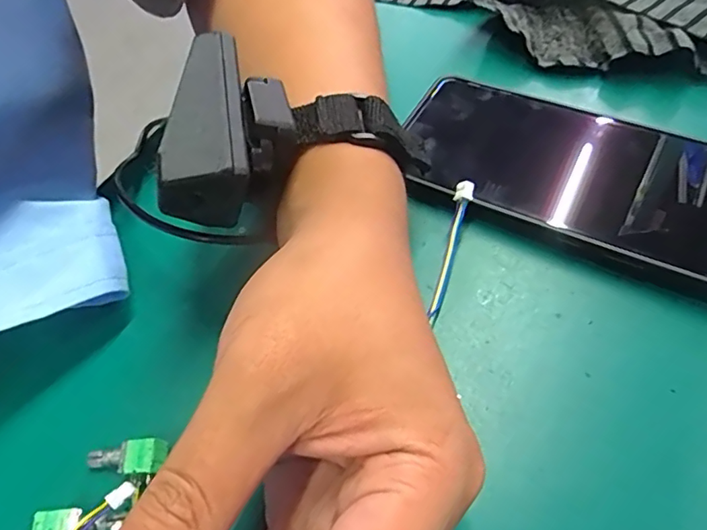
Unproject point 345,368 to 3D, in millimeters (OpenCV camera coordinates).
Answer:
(-2, 27, 137)

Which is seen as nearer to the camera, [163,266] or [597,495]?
[597,495]

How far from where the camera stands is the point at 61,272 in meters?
0.21

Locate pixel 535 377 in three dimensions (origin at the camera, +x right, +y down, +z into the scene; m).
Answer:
(0.070, 0.043, 0.204)

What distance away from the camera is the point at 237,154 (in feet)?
0.58

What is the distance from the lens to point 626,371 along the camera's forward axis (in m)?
0.20

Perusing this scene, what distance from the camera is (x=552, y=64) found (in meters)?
0.29

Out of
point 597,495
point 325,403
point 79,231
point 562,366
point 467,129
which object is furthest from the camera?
point 467,129

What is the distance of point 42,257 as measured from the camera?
0.706 feet

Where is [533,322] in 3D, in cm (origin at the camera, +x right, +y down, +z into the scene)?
(7.3, 2.3, 21.4)

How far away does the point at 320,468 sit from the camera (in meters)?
0.16

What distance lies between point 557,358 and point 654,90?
17.6cm

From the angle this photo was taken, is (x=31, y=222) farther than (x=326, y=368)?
Yes

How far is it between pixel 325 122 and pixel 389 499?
0.437ft

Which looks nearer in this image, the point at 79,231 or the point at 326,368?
the point at 326,368

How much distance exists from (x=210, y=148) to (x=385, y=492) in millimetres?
119

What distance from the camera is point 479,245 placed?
0.24m

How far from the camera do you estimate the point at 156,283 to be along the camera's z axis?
0.797 ft

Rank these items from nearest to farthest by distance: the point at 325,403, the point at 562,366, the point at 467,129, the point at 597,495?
1. the point at 325,403
2. the point at 597,495
3. the point at 562,366
4. the point at 467,129

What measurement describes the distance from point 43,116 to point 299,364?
0.663 ft

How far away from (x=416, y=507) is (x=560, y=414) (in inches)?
3.92

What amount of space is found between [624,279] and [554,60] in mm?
142

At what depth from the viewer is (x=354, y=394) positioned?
135mm
